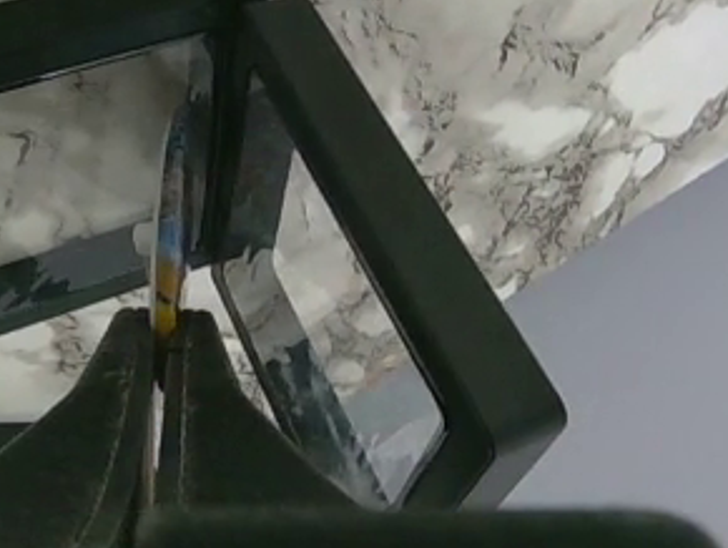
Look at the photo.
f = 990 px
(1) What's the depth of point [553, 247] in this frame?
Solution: Around 0.30 m.
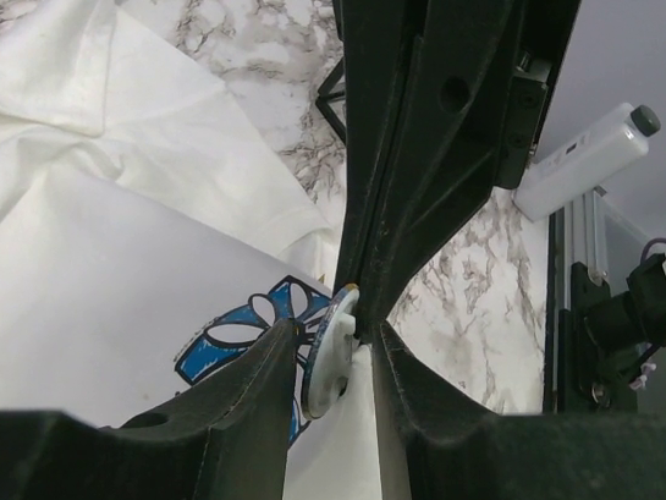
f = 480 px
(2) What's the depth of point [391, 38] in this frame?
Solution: Around 0.13 m.
